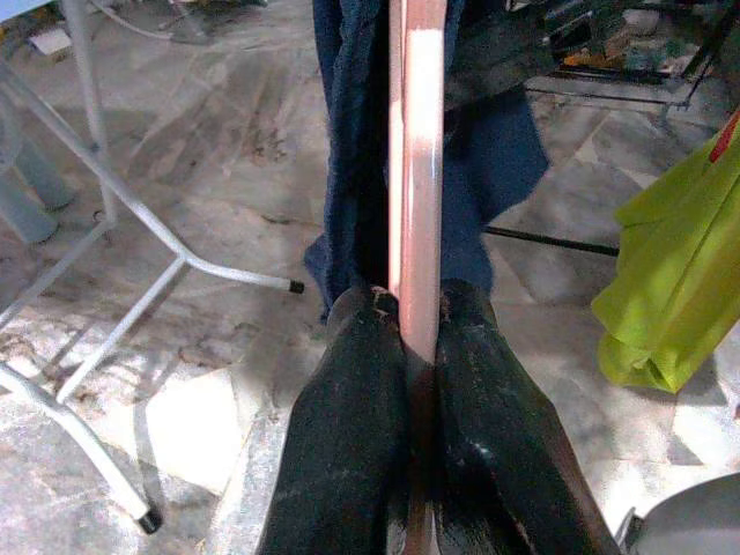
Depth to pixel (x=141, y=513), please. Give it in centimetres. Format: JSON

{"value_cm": 68}

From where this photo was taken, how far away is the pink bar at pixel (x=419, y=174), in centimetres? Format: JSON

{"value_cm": 7}

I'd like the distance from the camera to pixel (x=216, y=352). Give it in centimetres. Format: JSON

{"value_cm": 88}

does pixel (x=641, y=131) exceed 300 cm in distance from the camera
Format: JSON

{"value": false}

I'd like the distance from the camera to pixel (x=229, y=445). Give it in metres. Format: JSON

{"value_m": 0.77}

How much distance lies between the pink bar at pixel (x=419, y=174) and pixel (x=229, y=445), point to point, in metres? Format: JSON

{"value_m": 0.80}

